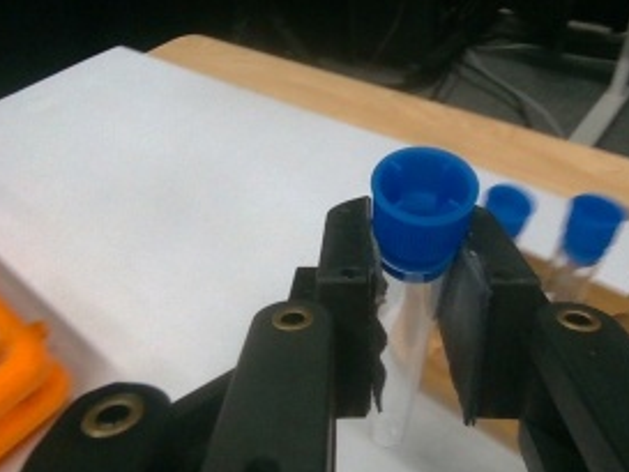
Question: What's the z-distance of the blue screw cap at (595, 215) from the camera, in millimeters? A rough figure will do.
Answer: The camera is 151 millimeters from the blue screw cap at (595, 215).

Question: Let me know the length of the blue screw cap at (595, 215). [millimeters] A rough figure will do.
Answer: My estimate is 21 millimeters.

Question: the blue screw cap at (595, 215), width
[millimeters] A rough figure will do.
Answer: Somewhere near 14 millimeters.

